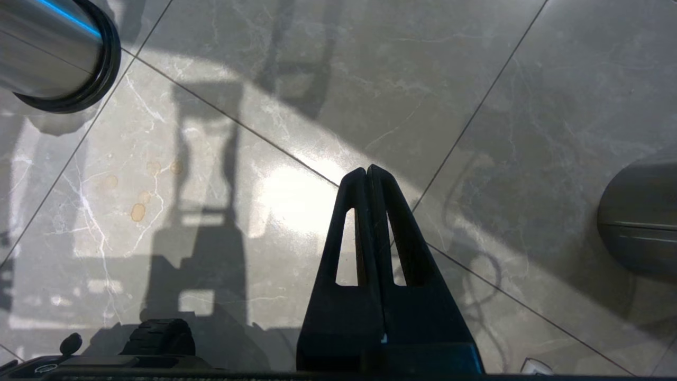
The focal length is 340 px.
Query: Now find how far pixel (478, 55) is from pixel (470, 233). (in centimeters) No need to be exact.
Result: Roughly 32 centimetres.
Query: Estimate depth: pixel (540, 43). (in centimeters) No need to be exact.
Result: Roughly 60 centimetres.
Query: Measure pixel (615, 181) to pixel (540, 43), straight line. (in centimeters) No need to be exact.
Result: Roughly 28 centimetres.
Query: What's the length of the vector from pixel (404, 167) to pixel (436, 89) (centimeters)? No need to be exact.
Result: Roughly 15 centimetres.
